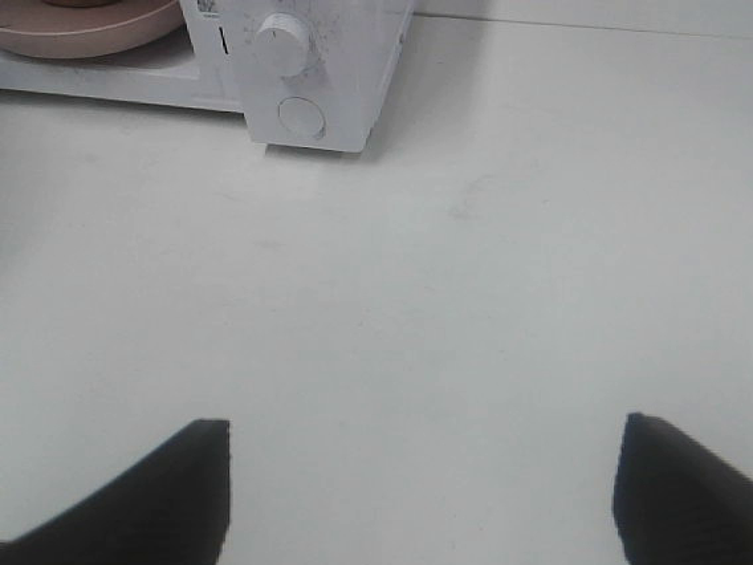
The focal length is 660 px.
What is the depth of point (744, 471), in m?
0.371
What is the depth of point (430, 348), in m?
0.422
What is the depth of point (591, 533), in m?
0.349
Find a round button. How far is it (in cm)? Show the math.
Position in the image: (284, 39)
Endpoints: (255, 45), (310, 45)
Apparent size = 310 - 255 = 55 px
Actual size ≈ 3.7 cm
Distance = focal length * actual size / apparent size = 660 * 3.7 / 55 = 44.4 cm
